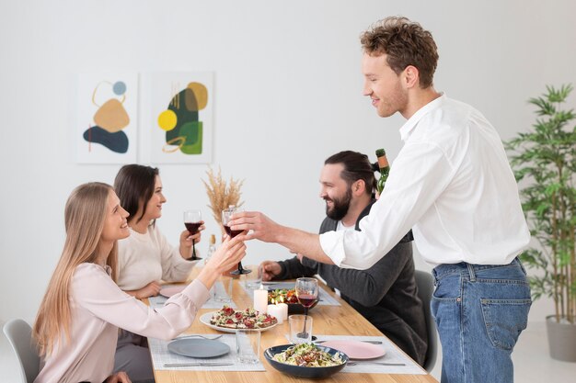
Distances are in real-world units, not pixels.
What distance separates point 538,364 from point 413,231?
3258 millimetres

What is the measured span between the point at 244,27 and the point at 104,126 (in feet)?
4.40

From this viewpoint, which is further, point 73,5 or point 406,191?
point 73,5

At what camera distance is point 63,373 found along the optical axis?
91.6 inches

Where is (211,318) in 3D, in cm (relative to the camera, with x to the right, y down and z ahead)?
(-29, 47, 266)

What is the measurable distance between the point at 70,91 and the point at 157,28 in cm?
84

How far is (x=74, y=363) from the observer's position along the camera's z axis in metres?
2.34

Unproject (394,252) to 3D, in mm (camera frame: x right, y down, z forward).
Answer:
(454, 259, 3041)

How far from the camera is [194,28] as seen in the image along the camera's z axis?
18.2 feet

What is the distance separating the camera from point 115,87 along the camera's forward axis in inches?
217

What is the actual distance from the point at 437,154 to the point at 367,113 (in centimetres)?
376

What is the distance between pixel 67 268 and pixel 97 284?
12 centimetres

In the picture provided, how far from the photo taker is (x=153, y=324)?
2258mm

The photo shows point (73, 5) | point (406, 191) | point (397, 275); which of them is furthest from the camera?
point (73, 5)

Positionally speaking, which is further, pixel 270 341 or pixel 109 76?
pixel 109 76

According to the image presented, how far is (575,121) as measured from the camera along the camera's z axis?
5.95 metres

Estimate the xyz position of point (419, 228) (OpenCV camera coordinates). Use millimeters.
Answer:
(400, 112, 2170)

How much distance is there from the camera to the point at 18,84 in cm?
546

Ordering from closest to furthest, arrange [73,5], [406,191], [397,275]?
[406,191]
[397,275]
[73,5]

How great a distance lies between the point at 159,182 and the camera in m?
3.60

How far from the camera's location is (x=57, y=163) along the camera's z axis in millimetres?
5512

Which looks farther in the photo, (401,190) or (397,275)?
(397,275)

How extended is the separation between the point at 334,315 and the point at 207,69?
3.24 metres
